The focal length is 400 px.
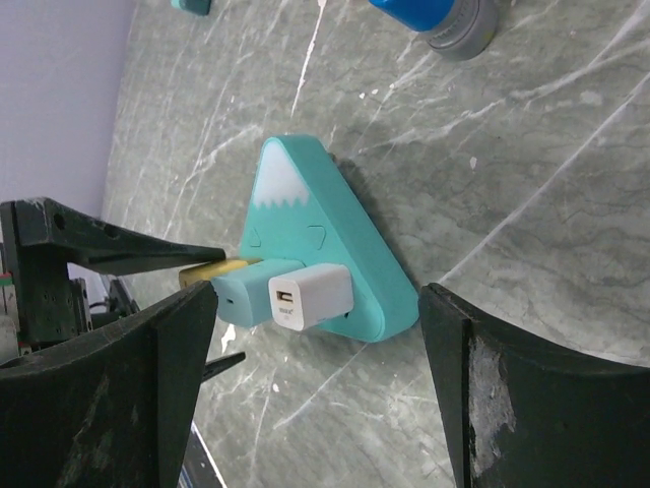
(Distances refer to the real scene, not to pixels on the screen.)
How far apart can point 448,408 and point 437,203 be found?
4.95 inches

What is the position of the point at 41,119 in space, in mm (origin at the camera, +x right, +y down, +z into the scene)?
(-470, -196, 636)

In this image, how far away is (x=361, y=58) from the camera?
256 millimetres

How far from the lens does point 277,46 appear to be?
1.070 ft

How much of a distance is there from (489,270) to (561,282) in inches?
1.26

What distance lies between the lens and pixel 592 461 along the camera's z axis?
52 millimetres

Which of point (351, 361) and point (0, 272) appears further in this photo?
point (351, 361)

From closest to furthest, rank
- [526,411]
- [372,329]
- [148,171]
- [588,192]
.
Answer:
[526,411]
[588,192]
[372,329]
[148,171]

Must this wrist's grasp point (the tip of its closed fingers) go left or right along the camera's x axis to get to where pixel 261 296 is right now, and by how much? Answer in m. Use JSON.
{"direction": "left", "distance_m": 0.035}

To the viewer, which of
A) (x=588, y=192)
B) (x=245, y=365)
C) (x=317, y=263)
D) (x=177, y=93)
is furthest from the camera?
(x=177, y=93)

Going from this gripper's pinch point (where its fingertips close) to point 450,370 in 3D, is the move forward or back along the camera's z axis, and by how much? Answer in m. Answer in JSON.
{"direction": "back", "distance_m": 0.046}

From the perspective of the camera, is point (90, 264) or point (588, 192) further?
point (90, 264)

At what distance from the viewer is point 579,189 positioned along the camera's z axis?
163mm

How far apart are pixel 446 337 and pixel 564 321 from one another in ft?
0.294

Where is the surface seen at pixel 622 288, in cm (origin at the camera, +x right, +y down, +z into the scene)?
(11.1, 1.8, 15.2)

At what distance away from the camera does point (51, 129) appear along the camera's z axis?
65.0cm

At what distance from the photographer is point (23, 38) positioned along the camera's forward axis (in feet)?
1.911

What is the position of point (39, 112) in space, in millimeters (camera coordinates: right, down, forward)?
(-469, -206, 630)

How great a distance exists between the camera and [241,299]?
21.3cm

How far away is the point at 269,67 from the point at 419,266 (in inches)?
8.67

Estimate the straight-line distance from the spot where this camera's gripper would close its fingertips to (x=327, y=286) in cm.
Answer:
4.8

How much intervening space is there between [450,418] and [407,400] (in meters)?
0.125

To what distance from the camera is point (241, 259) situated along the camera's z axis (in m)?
0.269

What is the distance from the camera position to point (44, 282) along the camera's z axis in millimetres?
180

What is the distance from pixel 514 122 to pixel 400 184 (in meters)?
0.069

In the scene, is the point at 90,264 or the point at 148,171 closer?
the point at 90,264

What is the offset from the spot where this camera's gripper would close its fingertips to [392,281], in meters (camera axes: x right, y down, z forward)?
(0.034, 0.004, 0.058)
